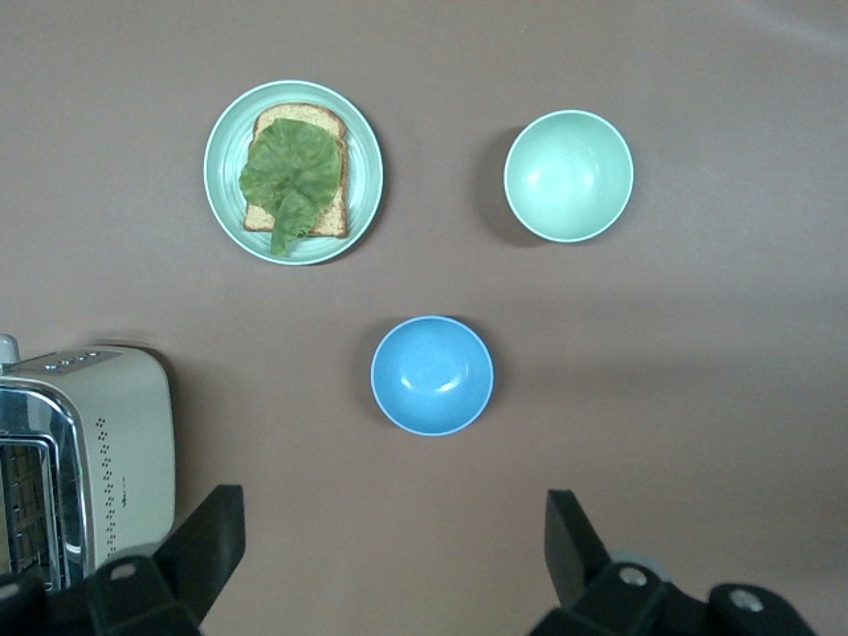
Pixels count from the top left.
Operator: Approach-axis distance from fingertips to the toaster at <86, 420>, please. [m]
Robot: 0.298 meters
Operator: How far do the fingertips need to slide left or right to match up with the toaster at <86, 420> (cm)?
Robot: Left 30.3 centimeters
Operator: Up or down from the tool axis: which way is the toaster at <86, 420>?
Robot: Down
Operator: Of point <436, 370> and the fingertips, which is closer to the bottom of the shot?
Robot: The fingertips
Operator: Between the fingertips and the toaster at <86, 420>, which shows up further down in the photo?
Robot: The fingertips
